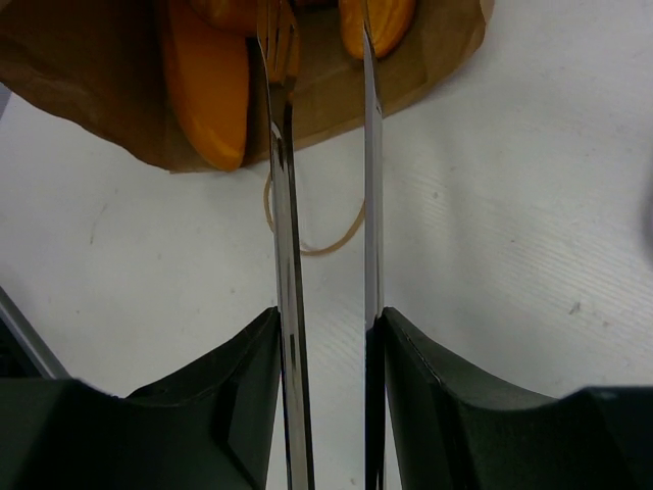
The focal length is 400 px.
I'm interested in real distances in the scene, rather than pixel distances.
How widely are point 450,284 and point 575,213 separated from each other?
75 millimetres

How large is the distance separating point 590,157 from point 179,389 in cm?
22.6

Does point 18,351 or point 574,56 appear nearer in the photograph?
point 574,56

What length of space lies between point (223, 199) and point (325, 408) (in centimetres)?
17.6

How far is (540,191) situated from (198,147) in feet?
0.708

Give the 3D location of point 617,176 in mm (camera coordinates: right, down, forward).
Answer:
(145, -39, 203)

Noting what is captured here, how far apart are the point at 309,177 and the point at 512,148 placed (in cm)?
13.3

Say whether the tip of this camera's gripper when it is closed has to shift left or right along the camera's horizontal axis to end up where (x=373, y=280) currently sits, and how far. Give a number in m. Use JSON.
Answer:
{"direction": "right", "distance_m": 0.026}

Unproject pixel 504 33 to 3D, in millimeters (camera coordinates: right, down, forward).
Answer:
(102, -131, 238)

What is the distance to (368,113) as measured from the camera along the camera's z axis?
264 millimetres

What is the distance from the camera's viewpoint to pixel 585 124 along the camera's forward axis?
21.3cm

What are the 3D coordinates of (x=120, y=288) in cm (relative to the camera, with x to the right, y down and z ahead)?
(-19.3, 3.3, 36.0)

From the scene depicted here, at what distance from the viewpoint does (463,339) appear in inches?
8.87

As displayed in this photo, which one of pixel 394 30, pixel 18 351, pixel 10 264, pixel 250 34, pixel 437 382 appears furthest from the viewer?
pixel 10 264

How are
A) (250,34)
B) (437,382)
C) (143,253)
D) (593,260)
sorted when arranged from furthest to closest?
(143,253), (250,34), (593,260), (437,382)

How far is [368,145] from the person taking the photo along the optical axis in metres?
0.266

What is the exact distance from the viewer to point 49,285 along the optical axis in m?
0.409

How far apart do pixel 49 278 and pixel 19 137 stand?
0.644 feet

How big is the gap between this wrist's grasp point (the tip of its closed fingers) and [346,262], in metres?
0.116

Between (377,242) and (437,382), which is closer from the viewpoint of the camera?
(437,382)

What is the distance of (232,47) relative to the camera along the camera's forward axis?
10.98 inches

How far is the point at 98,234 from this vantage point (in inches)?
15.17

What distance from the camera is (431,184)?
24.6 centimetres

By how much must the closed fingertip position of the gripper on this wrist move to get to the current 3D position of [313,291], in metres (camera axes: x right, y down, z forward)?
(-0.013, 0.009, 0.123)

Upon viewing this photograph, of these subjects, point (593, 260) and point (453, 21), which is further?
point (453, 21)

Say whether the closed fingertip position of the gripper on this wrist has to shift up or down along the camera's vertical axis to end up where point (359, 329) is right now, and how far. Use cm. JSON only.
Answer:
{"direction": "down", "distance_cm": 3.1}

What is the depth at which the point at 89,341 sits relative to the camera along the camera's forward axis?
0.369 m
